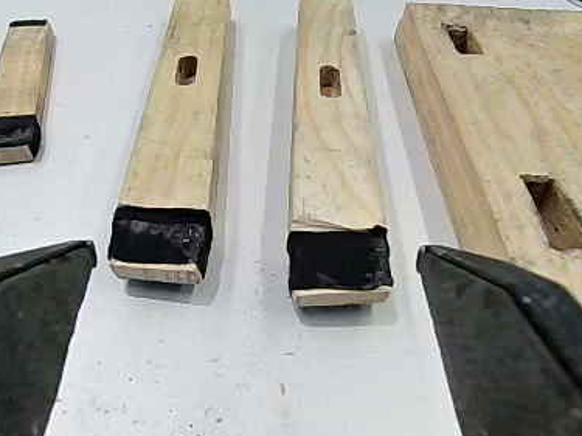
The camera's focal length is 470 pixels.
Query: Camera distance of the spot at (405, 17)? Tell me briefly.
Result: About 299 millimetres.
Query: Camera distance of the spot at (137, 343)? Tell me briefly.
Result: About 159 millimetres.
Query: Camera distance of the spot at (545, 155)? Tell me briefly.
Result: About 200 millimetres.
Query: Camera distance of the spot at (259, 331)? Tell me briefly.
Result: About 164 millimetres.
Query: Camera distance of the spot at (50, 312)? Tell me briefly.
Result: About 79 millimetres.
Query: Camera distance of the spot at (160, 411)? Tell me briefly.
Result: About 143 millimetres.
